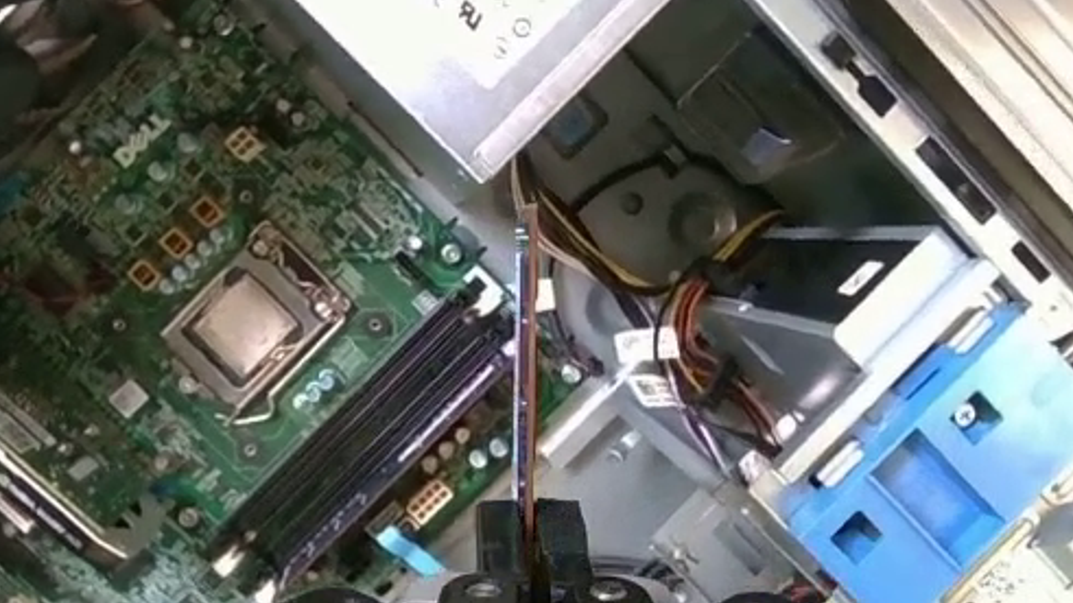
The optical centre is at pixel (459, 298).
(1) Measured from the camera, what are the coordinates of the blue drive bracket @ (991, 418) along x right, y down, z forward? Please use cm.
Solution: [13.8, 3.1, 22.2]
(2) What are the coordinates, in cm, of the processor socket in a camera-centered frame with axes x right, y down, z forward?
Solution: [-7.7, 0.5, 35.6]
